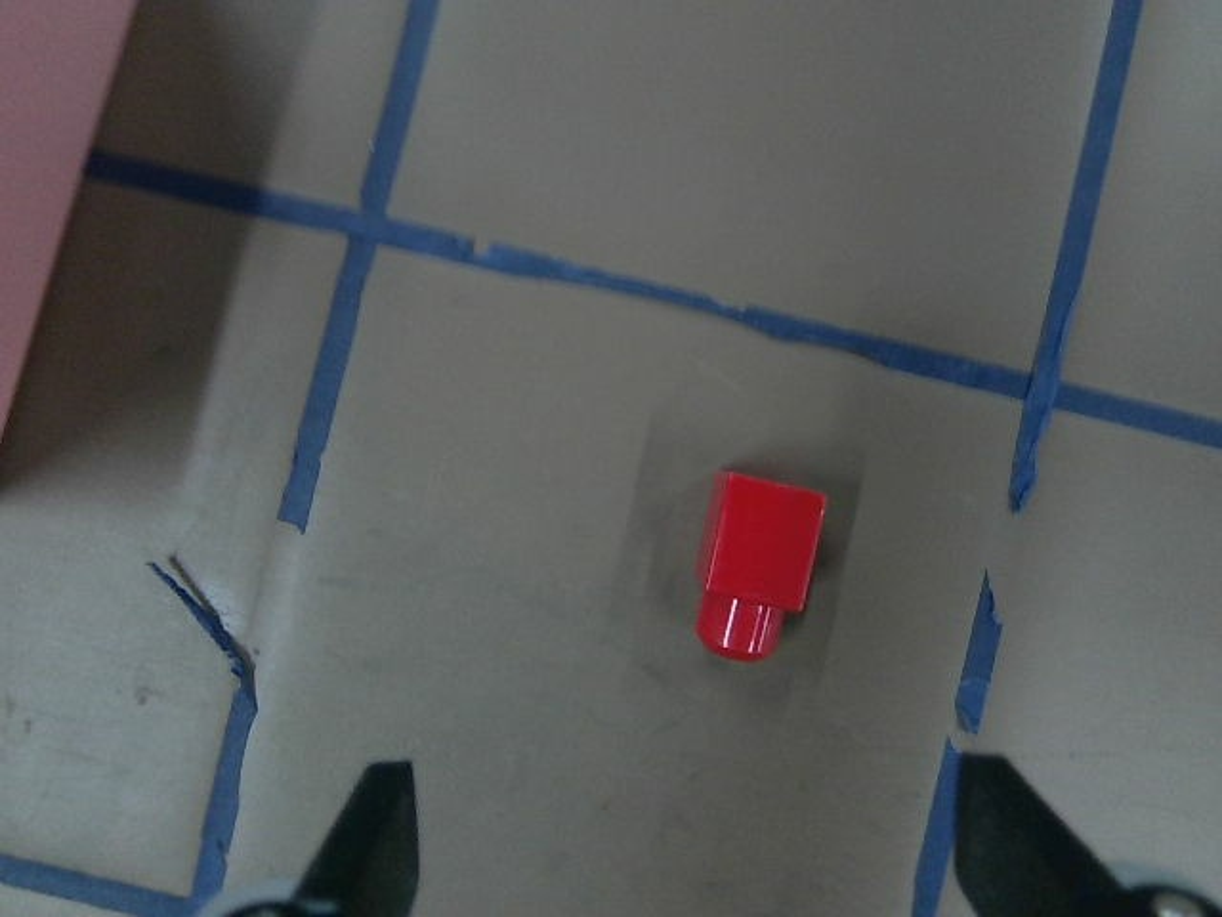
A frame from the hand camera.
Can I get the width of the red block?
(A) 2.5 inches (B) 1.3 inches
Answer:
B
Please report the distance between the lens and the red block.
(A) 20.9 inches (B) 10.0 inches (C) 4.8 inches
Answer:
B
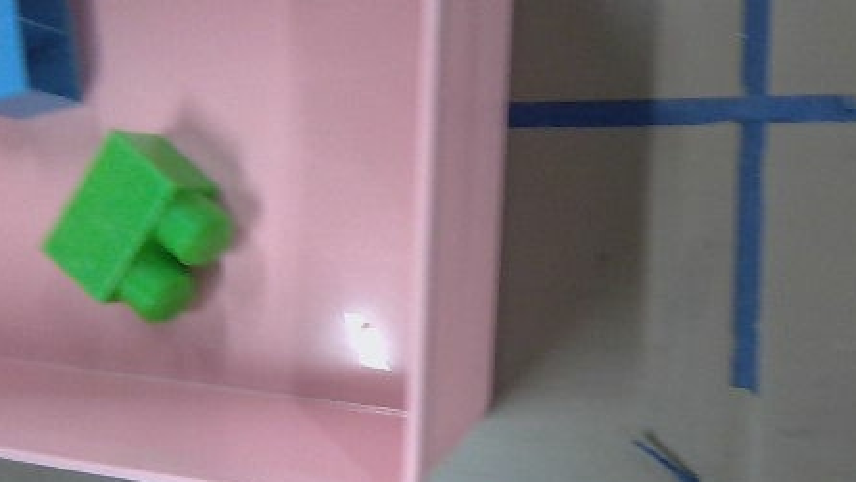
Can I get the width of the green studded plastic brick?
(A) 1.1 inches (B) 4.5 inches (C) 2.3 inches
Answer:
C
Please report the distance between the lens and the green studded plastic brick.
(A) 27.9 inches (B) 14.2 inches
Answer:
B
